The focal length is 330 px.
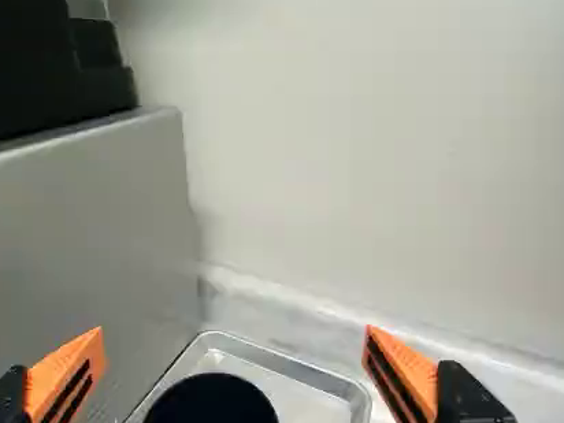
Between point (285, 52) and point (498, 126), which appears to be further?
point (285, 52)

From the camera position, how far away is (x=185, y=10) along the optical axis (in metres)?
0.359

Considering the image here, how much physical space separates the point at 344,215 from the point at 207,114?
0.641ft

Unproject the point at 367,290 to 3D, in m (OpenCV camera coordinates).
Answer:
(0.102, 0.097, 0.405)

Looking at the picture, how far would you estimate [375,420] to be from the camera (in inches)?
14.62

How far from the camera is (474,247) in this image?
348 mm

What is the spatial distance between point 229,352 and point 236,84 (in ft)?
1.121

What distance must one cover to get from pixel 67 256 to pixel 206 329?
28.9cm

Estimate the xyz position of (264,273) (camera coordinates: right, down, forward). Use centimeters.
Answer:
(-2.4, 8.6, 44.8)

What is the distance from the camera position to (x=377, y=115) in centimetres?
33.6

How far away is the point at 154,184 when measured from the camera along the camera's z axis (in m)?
0.300

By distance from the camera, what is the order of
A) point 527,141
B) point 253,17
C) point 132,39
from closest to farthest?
point 527,141 < point 253,17 < point 132,39

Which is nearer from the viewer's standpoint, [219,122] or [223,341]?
[219,122]

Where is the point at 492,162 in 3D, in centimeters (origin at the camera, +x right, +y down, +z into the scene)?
(17.8, -3.9, 31.9)

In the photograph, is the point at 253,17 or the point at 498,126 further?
the point at 253,17

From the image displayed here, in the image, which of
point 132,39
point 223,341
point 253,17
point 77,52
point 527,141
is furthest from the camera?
point 223,341

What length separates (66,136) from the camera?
21.3 centimetres

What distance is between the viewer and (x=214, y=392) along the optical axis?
217mm

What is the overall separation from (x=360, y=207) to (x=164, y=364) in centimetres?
29.4

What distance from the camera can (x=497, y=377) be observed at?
0.359 meters

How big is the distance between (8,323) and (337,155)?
1.048 ft

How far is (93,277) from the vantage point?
0.244m

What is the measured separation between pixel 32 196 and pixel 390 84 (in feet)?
0.986
